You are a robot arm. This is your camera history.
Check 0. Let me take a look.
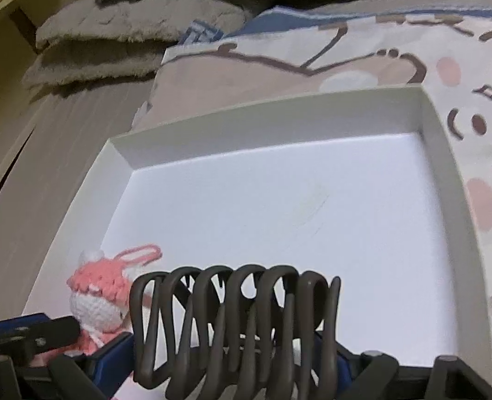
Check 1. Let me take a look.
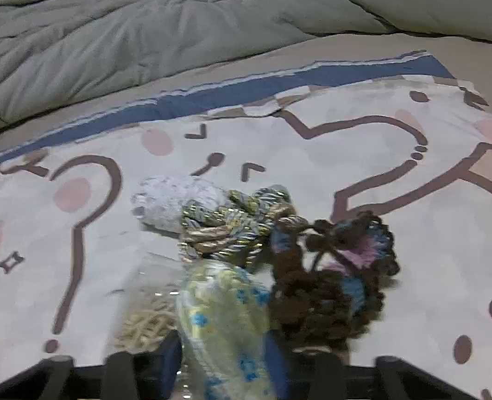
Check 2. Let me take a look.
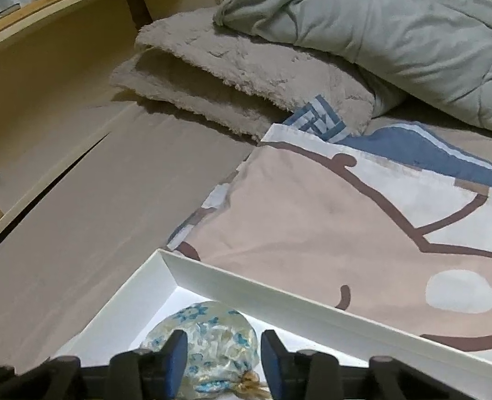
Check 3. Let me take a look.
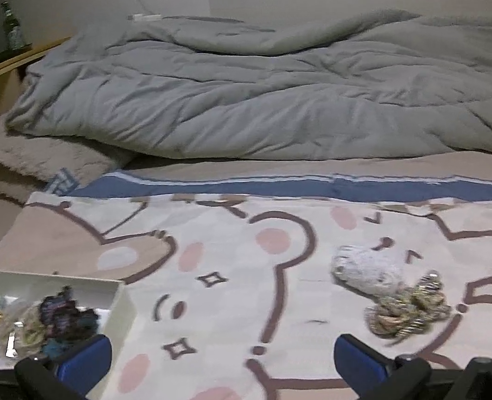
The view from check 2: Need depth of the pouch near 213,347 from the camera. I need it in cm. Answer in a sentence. As far as I can tell, the pouch near 213,347 is 22 cm from the camera.
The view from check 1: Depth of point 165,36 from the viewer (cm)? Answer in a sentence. The distance between the lens and point 165,36 is 50 cm.
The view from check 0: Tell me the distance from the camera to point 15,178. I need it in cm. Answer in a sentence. The depth of point 15,178 is 53 cm.
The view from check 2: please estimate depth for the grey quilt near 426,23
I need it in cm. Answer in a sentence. The distance from the camera to the grey quilt near 426,23 is 40 cm.
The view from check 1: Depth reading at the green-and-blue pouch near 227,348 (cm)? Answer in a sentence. Seen from the camera, the green-and-blue pouch near 227,348 lies at a depth of 12 cm.
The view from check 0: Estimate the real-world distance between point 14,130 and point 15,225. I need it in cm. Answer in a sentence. Point 15,225 lies at a distance from point 14,130 of about 32 cm.
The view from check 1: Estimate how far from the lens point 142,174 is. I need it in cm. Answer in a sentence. Along the camera's viewing axis, point 142,174 is 32 cm out.
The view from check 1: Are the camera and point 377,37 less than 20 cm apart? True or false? false
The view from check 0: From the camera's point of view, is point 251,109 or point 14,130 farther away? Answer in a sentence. From the camera's viewpoint, the farther of point 14,130 and point 251,109 is point 14,130.
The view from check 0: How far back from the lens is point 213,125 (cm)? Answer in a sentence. The distance between the camera and point 213,125 comes out to 32 cm.
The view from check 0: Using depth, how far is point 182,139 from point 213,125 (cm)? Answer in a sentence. distance from point 182,139 to point 213,125 is roughly 4 cm
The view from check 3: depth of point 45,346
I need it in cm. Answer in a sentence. The camera sees point 45,346 at a depth of 28 cm.
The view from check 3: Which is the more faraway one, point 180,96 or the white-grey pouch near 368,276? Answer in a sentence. Between the white-grey pouch near 368,276 and point 180,96, the one that lies farther from the camera is point 180,96.
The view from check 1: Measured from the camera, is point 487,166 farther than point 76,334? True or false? true
